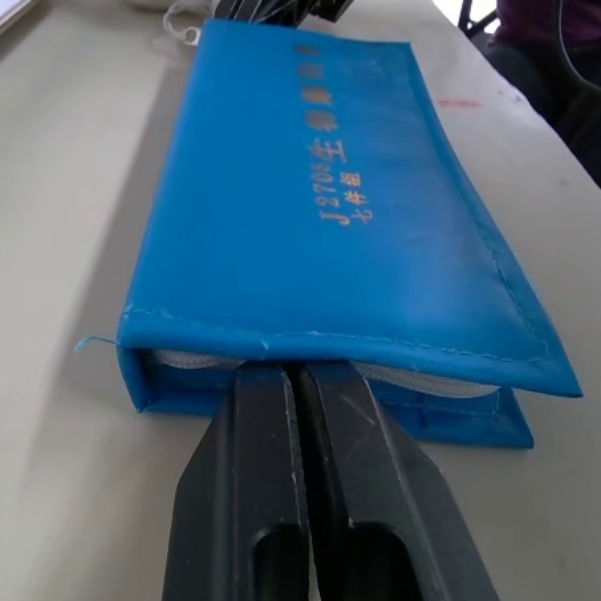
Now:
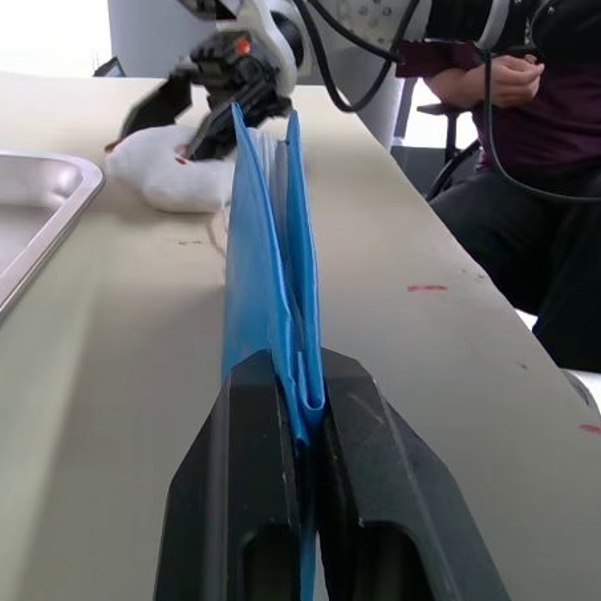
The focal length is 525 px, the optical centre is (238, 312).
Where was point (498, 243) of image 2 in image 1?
hidden
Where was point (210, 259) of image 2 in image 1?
hidden
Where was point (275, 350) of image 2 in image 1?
on the gripper
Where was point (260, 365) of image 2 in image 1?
on the gripper
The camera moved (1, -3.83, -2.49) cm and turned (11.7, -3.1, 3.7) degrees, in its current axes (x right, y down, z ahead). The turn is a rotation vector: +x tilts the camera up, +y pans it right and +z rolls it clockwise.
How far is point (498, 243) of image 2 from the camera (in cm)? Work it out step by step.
In image 1: hidden, so can't triangulate
Depth: about 86.5 cm
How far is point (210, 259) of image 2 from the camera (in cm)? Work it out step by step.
In image 1: hidden, so can't triangulate
Depth: about 27.9 cm
